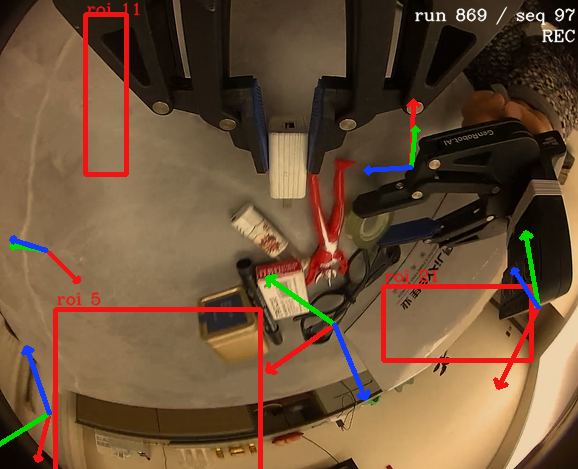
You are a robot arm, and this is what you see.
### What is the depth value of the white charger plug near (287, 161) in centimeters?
10.3

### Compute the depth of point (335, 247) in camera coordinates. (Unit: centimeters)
18.8

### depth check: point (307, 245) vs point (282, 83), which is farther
point (307, 245)

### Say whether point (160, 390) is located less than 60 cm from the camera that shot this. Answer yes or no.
yes

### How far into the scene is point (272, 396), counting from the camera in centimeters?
37.7

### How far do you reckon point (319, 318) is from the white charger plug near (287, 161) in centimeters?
21.7

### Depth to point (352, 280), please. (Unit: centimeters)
24.5

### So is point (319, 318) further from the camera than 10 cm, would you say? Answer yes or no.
yes

